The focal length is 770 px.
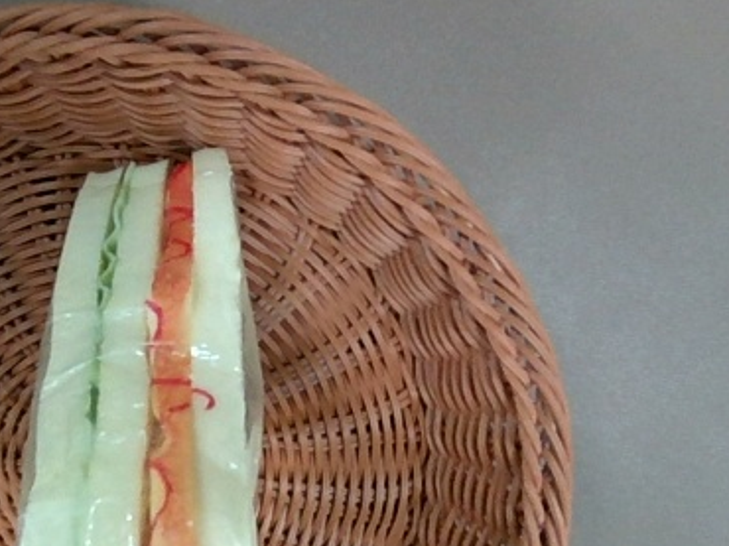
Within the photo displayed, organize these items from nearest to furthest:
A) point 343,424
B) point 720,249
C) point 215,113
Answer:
point 215,113
point 343,424
point 720,249

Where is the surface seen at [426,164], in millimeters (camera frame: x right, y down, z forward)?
(17, -30, 215)

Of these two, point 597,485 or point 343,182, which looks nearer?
point 343,182

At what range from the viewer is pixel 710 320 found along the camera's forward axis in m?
0.29

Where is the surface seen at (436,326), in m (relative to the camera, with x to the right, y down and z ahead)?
(0.023, 0.017, 0.248)

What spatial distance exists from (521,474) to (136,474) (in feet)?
0.39

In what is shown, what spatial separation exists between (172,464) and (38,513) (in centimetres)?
3.1

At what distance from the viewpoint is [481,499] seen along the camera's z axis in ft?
0.83

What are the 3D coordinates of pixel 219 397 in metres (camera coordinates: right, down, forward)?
(-0.035, 0.030, 0.182)

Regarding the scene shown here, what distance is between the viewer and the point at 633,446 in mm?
295

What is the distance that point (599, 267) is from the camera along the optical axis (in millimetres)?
283

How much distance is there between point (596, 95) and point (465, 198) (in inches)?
3.43

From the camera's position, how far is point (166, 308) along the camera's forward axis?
19.3 centimetres

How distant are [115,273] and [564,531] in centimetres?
15.4

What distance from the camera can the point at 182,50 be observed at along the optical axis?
20.7cm

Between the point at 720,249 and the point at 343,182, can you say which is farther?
the point at 720,249

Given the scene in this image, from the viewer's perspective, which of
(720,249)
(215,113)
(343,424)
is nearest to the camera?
(215,113)

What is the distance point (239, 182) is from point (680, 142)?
0.515 feet

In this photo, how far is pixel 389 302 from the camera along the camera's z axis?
10.37 inches

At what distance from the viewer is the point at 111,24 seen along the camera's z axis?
0.20 metres

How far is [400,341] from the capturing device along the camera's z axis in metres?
0.27

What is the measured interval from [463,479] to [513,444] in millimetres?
34

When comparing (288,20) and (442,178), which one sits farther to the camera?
(288,20)
